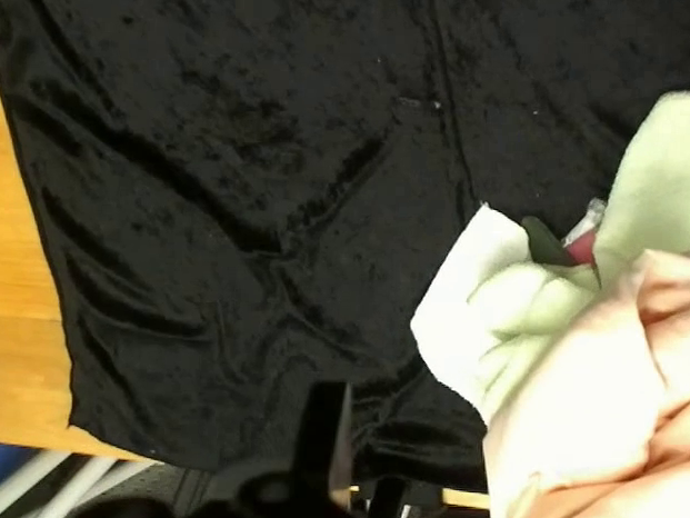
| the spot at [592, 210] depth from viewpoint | 54.7 centimeters |
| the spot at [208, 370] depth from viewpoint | 71.2 centimeters |
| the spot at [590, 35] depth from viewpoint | 50.4 centimeters |
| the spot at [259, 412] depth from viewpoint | 71.9 centimeters |
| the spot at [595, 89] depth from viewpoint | 51.8 centimeters |
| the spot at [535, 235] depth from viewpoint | 56.7 centimeters |
